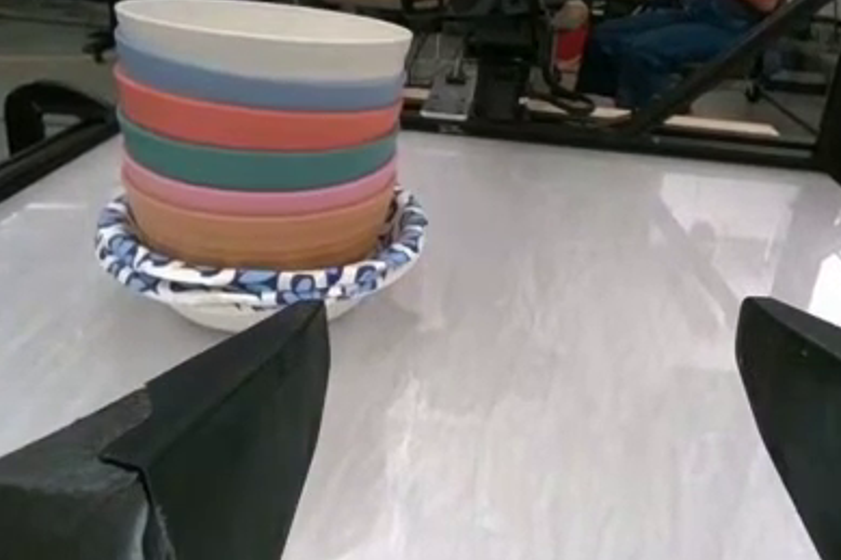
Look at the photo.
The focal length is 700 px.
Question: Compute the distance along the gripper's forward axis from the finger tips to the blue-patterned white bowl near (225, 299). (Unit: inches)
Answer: 9.0 inches

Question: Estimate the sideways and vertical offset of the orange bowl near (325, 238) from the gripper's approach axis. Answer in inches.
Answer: left 3.6 inches / down 3.6 inches

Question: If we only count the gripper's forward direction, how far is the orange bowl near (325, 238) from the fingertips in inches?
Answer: 10.4 inches

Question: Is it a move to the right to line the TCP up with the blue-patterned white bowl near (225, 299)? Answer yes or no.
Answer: no

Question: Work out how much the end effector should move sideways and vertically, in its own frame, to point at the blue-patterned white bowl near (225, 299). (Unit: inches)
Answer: left 5.4 inches / down 4.4 inches

